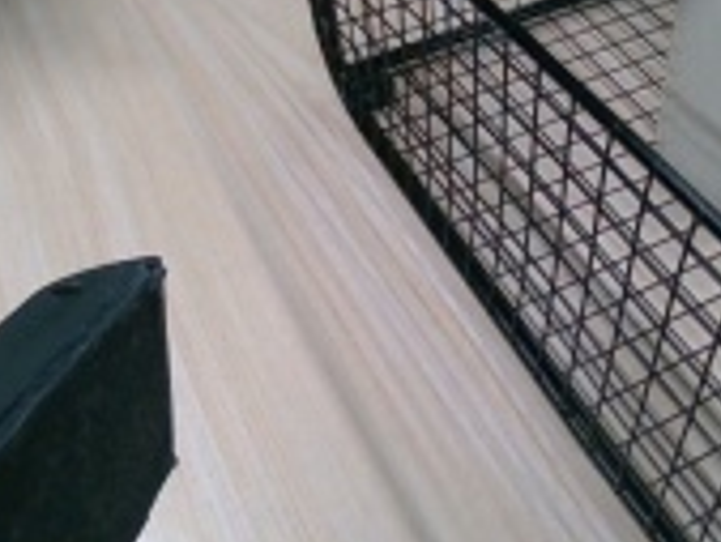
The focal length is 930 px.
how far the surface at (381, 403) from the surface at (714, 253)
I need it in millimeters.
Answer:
They're about 115 millimeters apart.
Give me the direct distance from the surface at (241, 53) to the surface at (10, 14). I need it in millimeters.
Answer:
Somewhere around 109 millimeters.
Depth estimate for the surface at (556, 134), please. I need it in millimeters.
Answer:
324 millimeters.
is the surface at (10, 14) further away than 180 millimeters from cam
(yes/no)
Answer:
Yes
